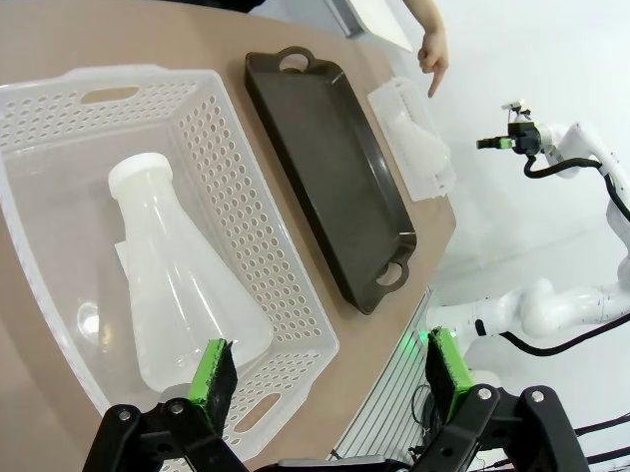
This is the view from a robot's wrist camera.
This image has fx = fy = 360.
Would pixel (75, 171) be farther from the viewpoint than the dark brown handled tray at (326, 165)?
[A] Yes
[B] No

B

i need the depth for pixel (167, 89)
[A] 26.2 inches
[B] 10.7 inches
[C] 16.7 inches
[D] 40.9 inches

B

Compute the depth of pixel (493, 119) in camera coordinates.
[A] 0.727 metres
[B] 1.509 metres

B

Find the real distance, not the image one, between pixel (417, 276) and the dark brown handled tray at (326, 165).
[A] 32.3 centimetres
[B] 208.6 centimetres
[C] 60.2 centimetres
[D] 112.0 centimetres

A

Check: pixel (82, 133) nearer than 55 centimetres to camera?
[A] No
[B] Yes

B

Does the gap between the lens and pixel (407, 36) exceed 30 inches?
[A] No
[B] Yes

B

